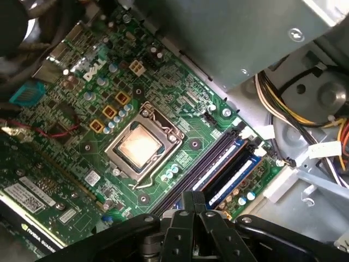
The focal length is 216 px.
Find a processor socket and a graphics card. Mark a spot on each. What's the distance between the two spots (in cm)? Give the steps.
Processor socket: pixel (145, 145), depth: about 20.7 cm
Graphics card: pixel (32, 201), depth: about 15.3 cm
Offset in the image plane: about 8.3 cm
Depth offset = 20.7 - 15.3 = 5.4 cm
Distance = sqrt(offset in the image plane^2 + depth offset^2) = sqrt(8.3^2 + 5.4^2) = 9.9 cm
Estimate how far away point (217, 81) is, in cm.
20.6
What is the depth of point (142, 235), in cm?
9.8
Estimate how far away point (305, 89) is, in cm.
21.7
